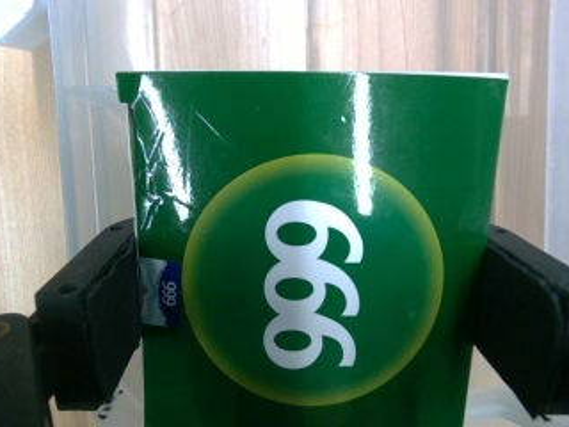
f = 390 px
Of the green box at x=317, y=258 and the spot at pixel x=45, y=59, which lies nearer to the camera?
It's the green box at x=317, y=258.
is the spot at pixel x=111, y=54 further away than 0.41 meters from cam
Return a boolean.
False
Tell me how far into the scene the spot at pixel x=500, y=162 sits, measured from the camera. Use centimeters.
Close to 21.2 centimeters.
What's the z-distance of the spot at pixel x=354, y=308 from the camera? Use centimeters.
Roughly 8.0 centimeters from the viewpoint.
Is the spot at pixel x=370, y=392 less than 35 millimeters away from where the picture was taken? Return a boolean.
False
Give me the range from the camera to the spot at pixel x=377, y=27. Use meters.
The spot at pixel x=377, y=27 sits about 0.197 meters away.
